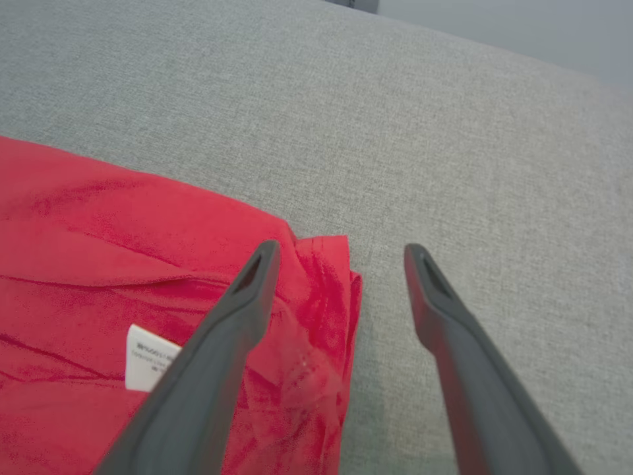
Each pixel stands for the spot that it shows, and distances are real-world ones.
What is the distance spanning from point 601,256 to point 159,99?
11.38 inches

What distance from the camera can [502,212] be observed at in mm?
182

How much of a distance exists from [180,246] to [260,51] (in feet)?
0.535

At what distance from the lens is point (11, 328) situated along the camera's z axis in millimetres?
152

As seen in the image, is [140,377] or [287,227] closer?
[140,377]

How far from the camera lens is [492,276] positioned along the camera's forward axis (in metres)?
0.166

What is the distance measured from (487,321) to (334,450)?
0.311 ft

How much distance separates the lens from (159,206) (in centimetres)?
16.7

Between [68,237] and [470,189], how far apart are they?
215 millimetres

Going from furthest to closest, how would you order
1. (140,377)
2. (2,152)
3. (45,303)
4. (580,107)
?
(580,107) > (2,152) > (45,303) > (140,377)

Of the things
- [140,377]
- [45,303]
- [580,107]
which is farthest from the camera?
[580,107]

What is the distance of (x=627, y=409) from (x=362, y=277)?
0.488ft

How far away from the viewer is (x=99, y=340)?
5.95 inches

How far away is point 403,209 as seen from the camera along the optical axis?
0.181m

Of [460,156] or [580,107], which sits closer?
[460,156]

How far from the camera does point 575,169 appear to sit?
20.0 cm

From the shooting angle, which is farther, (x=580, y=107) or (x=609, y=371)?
(x=580, y=107)

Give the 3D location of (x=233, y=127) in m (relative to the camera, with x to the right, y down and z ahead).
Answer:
(-0.051, -0.068, 0.202)

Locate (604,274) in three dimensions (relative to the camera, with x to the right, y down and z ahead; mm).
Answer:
(166, 22, 168)

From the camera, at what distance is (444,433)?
139mm

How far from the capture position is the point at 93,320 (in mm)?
154

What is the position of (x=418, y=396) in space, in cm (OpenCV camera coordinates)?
(4.7, 7.3, 14.5)

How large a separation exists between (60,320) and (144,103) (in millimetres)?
135
